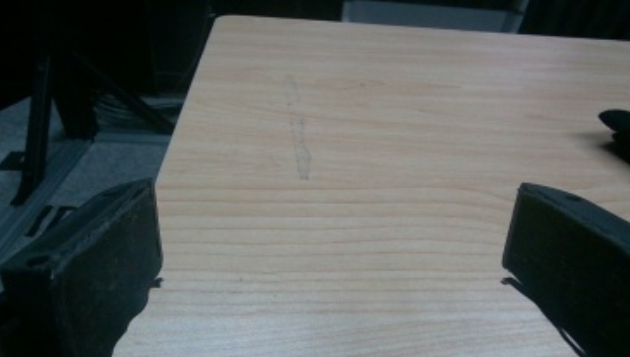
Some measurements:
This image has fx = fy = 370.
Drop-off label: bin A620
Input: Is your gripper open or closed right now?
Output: Your gripper is open, with its two fingers spread apart.
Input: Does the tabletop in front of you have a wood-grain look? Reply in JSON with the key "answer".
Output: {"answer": "yes"}
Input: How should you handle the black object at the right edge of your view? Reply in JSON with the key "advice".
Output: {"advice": "Move to bring the whole object into view before choosing a grasp, then close on it gently."}
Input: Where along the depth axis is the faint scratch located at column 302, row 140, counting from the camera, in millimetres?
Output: 247 mm
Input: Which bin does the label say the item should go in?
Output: The item should go in bin A620.
